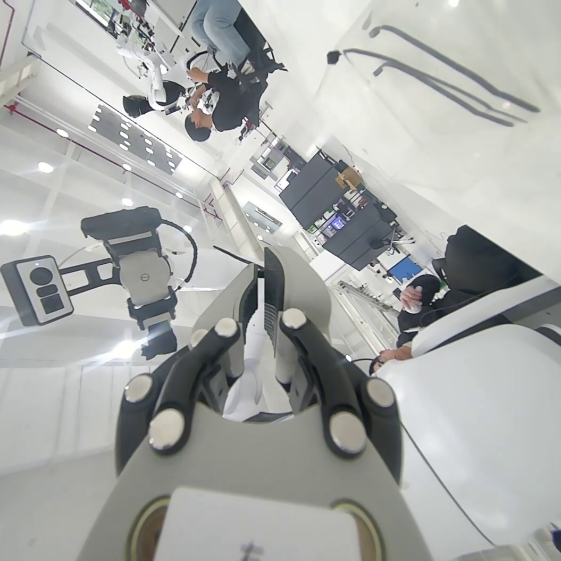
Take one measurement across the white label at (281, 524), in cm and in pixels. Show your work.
True size ≈ 3.6 cm
Opposite edges: (163, 524), (356, 524)
Size in pixels = 356 − 163 = 193 px
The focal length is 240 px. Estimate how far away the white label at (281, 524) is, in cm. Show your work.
Depth = focal length × true size / size in pixels = 240 × 3.6 / 193 = 4.5 cm
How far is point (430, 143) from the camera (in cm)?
19.1
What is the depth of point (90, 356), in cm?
398.1
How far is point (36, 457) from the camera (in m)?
3.107
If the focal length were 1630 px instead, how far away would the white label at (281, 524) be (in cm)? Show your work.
Depth = focal length × true size / size in pixels = 1630 × 3.6 / 193 = 30.4 cm
